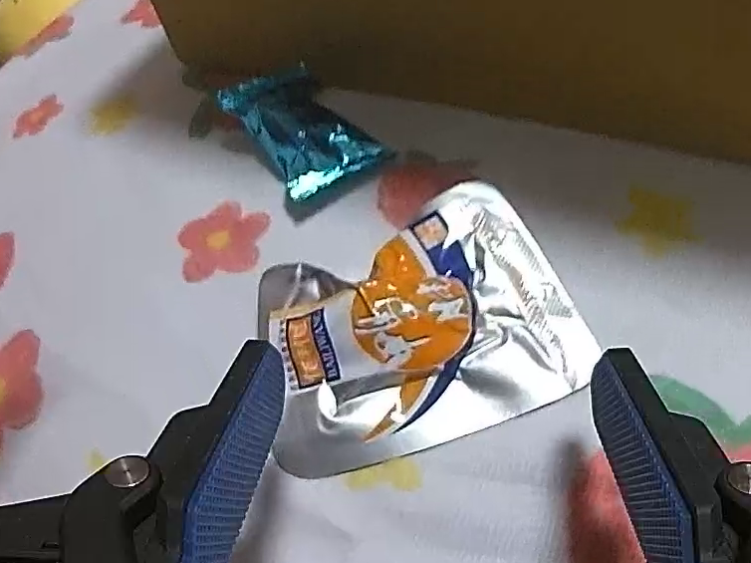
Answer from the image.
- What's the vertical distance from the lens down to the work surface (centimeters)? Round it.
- 14 cm
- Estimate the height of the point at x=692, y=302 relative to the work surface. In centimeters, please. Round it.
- 0 cm
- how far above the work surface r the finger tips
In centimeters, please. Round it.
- 2 cm
